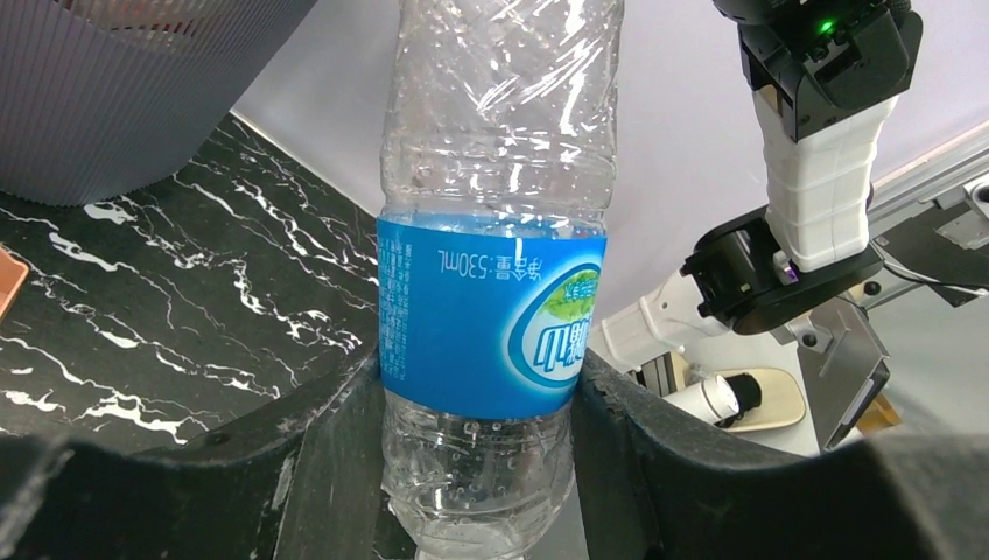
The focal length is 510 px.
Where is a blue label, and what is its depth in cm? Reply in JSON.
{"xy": [485, 296], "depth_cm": 10.1}
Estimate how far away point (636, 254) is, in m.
0.82
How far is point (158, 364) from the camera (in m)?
0.42
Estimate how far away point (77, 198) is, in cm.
42.8
